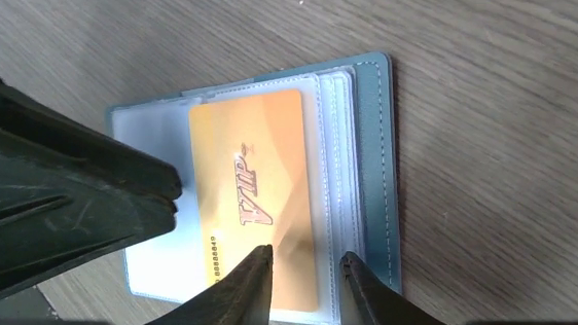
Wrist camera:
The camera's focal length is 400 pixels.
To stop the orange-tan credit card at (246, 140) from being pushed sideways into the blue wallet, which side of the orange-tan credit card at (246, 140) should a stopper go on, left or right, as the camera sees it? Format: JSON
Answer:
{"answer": "right"}
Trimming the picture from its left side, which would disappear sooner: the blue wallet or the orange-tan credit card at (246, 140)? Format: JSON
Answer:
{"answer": "the orange-tan credit card"}
